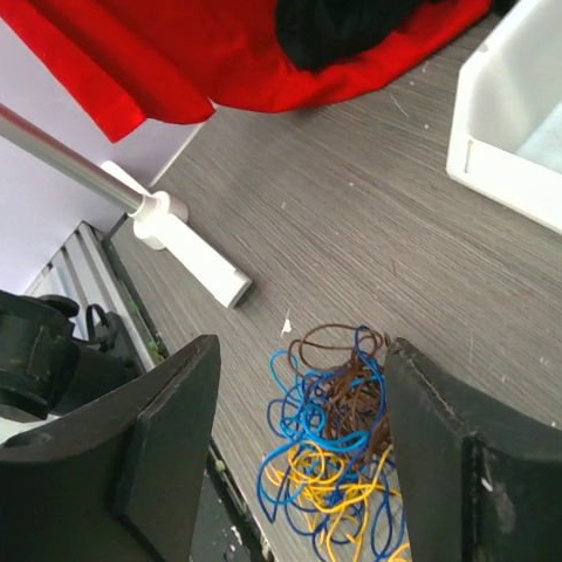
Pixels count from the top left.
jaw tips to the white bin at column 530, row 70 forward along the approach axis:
8.2 inches
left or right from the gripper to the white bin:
right
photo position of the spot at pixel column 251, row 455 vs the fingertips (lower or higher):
lower
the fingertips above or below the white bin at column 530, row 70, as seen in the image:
below
